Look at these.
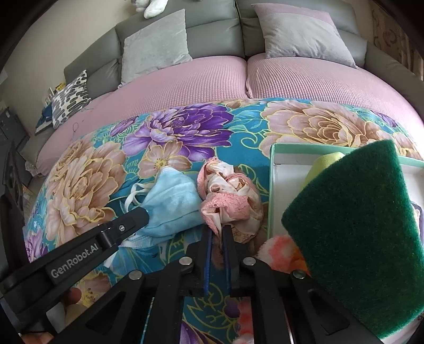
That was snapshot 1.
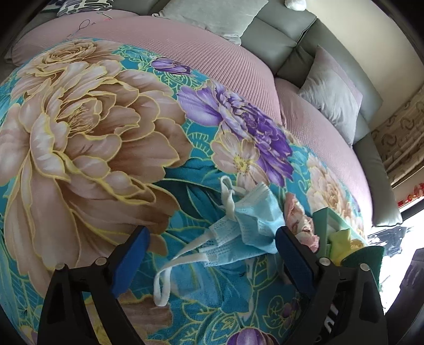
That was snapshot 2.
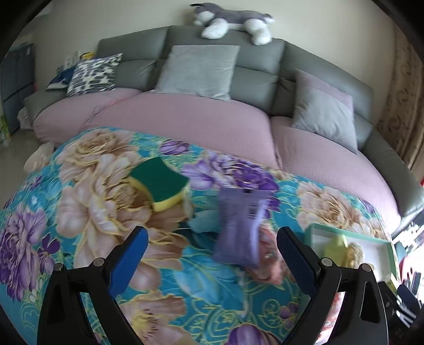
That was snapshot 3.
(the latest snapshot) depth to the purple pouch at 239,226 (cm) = 17
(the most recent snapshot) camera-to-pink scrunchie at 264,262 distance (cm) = 17
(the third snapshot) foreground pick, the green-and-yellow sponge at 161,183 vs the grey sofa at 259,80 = green-and-yellow sponge
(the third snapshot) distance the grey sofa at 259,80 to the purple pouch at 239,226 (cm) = 87
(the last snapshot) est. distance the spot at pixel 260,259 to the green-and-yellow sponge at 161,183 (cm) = 18
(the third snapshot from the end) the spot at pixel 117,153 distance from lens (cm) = 25
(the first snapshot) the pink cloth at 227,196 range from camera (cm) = 12
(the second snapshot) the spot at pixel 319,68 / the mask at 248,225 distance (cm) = 80
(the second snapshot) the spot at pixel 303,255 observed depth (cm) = 7
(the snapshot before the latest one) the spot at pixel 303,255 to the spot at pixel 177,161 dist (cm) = 13
